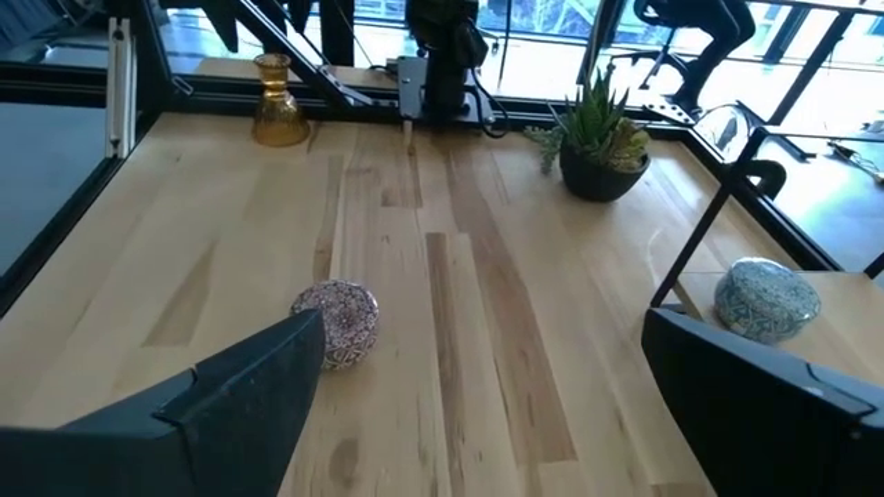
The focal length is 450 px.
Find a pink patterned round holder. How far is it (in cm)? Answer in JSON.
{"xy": [346, 303], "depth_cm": 32.4}
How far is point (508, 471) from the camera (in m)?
0.290
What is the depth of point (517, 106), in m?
0.662
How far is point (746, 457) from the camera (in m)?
0.076
